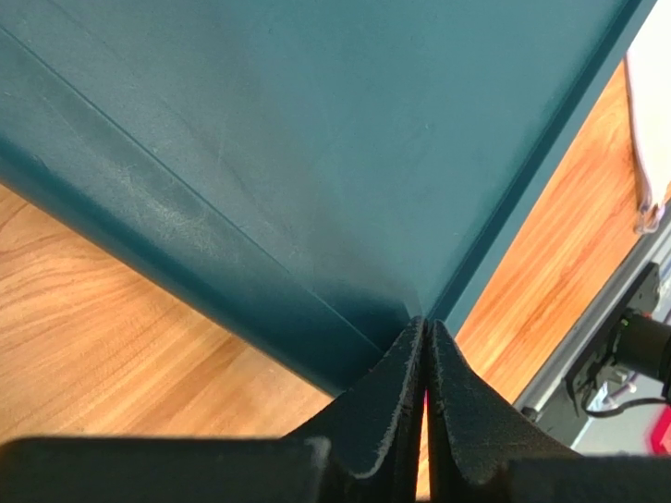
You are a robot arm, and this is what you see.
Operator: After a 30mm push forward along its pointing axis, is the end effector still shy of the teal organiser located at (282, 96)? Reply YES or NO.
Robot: NO.
